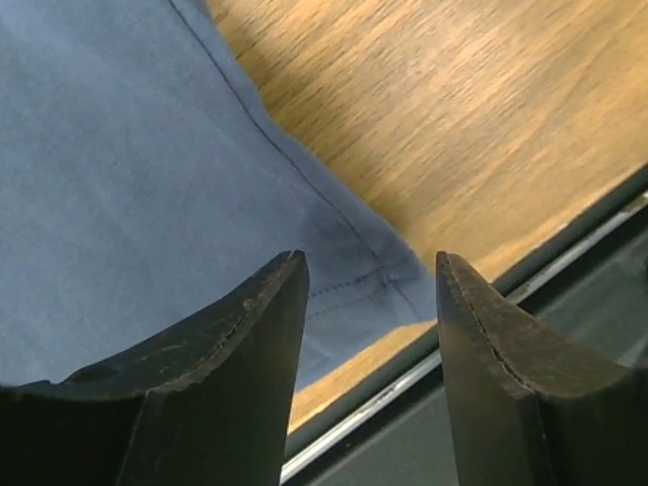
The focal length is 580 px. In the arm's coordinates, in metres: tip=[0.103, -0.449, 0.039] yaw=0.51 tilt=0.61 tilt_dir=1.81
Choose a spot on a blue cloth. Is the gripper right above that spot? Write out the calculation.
Blue cloth: pixel (109, 174)
Where the gripper would land: (359, 236)
Error right in the picture ~ -0.067 m
Error up in the picture ~ 0.022 m
Picture right, in the arm's axes = (cos(yaw), sin(yaw)) = (cos(0.51), sin(0.51)) = (0.873, 0.488)
Picture up, in the arm's axes = (-sin(yaw), cos(yaw)) = (-0.488, 0.873)
Move = error right * picture right + error up * picture up = -0.067 * (0.873, 0.488) + 0.022 * (-0.488, 0.873) = (-0.069, -0.013) m
Target = tip + move = (0.103, -0.449) + (-0.069, -0.013) = (0.034, -0.462) m
Length of the move = sqrt((-0.069)**2 + (-0.013)**2) = 0.070 m
Lined up (within 0.02 m)? 0.070 >= 0.02, so no
